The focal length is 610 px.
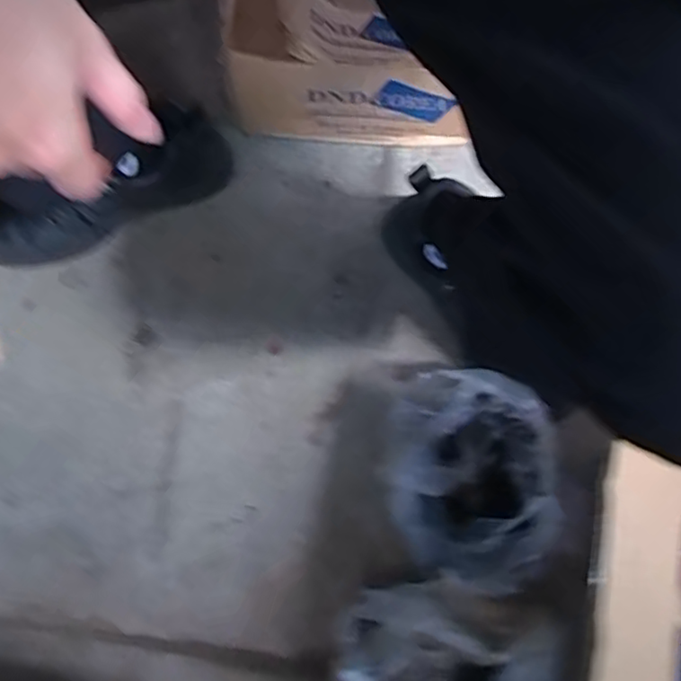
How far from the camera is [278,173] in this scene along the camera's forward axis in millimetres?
692

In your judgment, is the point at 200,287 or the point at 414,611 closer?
the point at 414,611

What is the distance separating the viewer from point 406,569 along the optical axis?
576 mm

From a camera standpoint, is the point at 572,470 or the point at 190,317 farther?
the point at 190,317

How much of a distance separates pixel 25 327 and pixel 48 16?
0.531m

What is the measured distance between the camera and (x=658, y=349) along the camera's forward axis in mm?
287

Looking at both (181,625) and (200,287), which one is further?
(200,287)

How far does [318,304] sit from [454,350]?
154 millimetres

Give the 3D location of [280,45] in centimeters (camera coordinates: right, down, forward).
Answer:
(-5.7, -28.1, 58.3)

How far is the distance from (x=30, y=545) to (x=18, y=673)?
0.385 feet

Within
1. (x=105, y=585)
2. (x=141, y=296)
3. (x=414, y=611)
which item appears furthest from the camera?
(x=141, y=296)

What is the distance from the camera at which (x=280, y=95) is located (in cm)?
61.3

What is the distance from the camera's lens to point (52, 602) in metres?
0.608

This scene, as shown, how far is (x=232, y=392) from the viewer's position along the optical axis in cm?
64.6

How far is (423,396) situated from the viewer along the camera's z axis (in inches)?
23.84

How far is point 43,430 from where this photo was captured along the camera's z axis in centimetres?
65.6

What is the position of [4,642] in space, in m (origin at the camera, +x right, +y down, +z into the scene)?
(-0.331, 0.298, 0.602)

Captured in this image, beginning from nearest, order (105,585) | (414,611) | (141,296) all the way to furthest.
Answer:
(414,611) < (105,585) < (141,296)

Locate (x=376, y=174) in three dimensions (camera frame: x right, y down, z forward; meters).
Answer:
(0.041, -0.187, 0.690)

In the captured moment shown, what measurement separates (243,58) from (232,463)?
1.311ft

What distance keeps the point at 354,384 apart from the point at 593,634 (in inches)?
12.96

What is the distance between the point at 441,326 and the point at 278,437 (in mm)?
206

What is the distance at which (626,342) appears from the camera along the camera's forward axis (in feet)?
0.983
